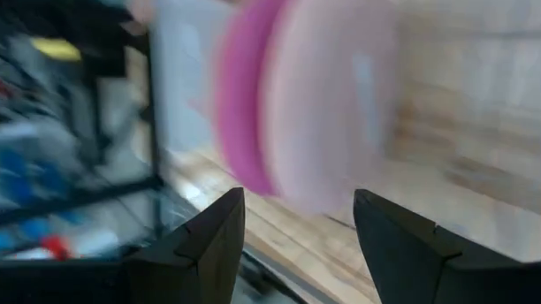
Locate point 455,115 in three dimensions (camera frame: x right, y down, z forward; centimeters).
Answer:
(17.2, -3.4, 26.2)

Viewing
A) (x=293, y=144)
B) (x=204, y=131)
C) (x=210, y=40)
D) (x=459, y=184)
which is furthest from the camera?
(x=204, y=131)

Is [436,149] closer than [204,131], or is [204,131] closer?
[436,149]

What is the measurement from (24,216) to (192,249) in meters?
0.699

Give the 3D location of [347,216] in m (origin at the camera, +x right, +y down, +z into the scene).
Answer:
(0.100, 0.083, 0.369)

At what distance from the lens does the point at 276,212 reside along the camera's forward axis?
1.548 feet

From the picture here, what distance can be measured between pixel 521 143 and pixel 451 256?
24.3cm

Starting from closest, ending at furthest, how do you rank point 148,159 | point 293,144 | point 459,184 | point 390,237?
point 390,237 → point 293,144 → point 459,184 → point 148,159

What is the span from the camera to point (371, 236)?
0.090 metres

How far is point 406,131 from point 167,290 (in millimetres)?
301

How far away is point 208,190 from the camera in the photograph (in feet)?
2.029

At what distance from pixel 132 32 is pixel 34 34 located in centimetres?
30.7

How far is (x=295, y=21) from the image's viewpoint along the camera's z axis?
0.182m

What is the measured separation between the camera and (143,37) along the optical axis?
650 millimetres

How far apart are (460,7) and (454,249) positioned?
0.267 metres

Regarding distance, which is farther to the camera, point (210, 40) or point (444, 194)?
point (210, 40)

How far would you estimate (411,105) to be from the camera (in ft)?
0.947

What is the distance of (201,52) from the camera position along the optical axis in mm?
541

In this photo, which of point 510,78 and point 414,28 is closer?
point 510,78

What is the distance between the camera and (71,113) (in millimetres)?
976

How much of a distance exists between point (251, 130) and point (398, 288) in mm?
145

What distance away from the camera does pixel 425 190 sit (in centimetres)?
29.2

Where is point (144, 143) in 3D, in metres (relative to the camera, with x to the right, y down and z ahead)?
(-0.347, -0.023, 0.794)
